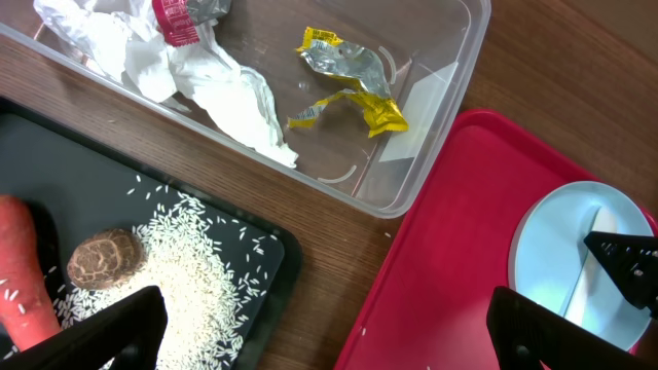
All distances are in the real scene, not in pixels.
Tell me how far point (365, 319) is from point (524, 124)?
265 millimetres

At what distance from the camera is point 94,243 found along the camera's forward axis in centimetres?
23.8

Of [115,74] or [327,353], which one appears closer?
[115,74]

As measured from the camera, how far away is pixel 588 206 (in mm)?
360

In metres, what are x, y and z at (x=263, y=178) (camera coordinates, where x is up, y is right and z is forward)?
(0.007, -0.058, 0.294)

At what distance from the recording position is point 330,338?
0.978 ft

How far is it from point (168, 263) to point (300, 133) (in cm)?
15.6

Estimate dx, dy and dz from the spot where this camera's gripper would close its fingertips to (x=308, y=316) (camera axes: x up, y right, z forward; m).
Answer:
(-0.081, -0.017, 0.200)

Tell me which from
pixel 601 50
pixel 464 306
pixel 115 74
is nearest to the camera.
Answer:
pixel 115 74

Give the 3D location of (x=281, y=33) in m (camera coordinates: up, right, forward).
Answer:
(0.139, -0.044, 0.303)

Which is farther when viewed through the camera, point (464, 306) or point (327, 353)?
point (464, 306)

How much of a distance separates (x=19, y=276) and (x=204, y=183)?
134mm

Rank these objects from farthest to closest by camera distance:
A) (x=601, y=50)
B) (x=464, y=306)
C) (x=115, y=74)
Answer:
(x=601, y=50)
(x=464, y=306)
(x=115, y=74)

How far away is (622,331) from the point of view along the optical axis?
1.157ft

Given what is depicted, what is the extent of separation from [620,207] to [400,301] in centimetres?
26.8

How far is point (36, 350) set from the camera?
6.0 cm

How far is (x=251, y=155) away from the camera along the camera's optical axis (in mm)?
271

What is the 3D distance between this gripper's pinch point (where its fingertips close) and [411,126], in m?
0.197

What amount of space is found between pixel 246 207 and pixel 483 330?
26.2 centimetres

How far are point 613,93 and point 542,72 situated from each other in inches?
4.00

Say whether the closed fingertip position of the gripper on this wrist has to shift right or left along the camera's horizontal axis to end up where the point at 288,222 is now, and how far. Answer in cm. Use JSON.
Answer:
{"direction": "left", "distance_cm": 3.5}

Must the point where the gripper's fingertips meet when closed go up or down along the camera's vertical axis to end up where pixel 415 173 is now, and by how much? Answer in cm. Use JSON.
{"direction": "up", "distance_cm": 4.2}

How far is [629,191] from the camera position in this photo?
38.5 centimetres

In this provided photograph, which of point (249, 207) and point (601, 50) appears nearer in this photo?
point (249, 207)

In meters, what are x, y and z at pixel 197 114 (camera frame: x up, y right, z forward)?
(0.060, -0.110, 0.277)

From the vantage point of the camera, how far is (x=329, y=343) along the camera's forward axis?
0.977 feet

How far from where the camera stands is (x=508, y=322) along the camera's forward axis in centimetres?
8.5
